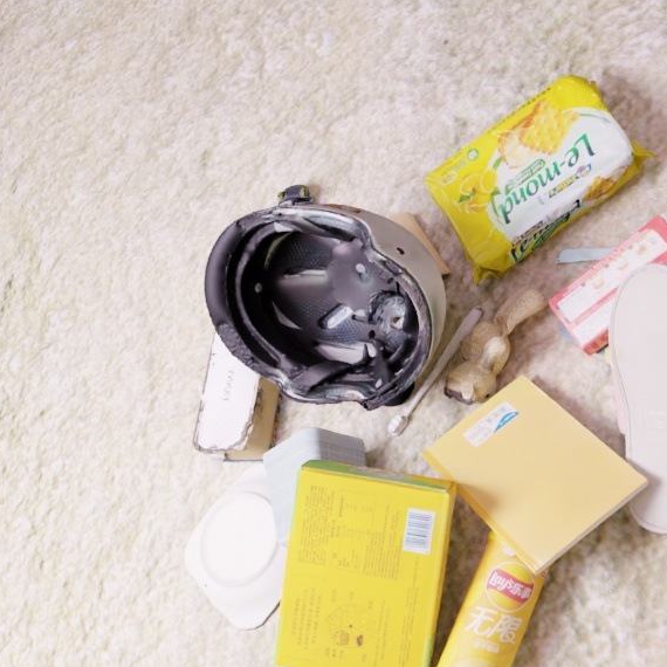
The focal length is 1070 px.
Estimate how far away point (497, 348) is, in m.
1.16
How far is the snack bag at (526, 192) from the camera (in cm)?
124.3
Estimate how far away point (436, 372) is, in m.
1.23
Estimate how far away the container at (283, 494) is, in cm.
119.1
